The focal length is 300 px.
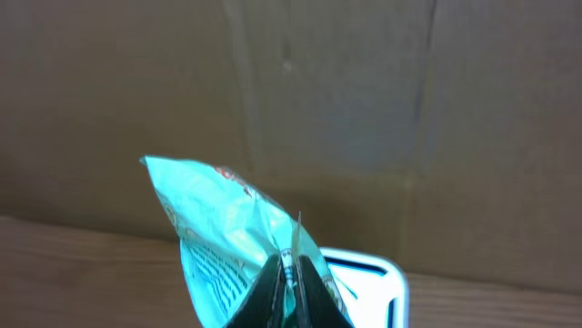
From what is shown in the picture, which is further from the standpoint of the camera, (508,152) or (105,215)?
(105,215)

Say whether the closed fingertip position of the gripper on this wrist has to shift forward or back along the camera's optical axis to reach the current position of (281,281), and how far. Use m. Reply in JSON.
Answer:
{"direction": "back", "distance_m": 0.017}

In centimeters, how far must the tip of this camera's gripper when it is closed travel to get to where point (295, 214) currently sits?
22.9

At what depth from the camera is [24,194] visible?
1.415 feet

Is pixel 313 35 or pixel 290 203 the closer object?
pixel 313 35

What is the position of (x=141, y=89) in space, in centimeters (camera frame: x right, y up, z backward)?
(-13.9, 6.9, -27.7)

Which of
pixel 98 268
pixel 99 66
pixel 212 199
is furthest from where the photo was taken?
pixel 98 268

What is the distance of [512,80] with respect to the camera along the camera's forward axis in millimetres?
202

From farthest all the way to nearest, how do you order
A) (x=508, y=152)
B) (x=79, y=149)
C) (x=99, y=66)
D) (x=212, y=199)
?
(x=79, y=149), (x=99, y=66), (x=508, y=152), (x=212, y=199)

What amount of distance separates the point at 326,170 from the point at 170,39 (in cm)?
17.7

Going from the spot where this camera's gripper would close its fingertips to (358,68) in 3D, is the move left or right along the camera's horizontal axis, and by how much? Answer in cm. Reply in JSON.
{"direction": "right", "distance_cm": 5.3}

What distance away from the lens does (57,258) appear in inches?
15.42

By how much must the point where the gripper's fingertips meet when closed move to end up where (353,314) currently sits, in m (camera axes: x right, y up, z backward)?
(0.047, -0.075, -0.118)

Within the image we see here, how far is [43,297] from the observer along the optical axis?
0.346m

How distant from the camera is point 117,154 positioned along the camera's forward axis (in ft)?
1.103

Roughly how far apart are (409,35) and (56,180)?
1.486 feet

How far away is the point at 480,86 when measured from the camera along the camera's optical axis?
208 mm

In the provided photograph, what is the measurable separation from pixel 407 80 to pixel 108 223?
0.430m

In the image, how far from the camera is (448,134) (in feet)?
0.769

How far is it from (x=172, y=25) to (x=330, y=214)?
0.747 feet

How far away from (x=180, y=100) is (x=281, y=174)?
119 mm

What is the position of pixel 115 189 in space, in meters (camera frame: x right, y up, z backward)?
(-0.220, -0.033, -0.373)

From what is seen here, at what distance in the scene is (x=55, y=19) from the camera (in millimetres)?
256

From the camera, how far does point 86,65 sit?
27.6 centimetres

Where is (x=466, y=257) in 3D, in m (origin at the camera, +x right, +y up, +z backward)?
(0.185, -0.098, -0.304)

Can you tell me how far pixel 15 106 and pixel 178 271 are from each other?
26.3 centimetres
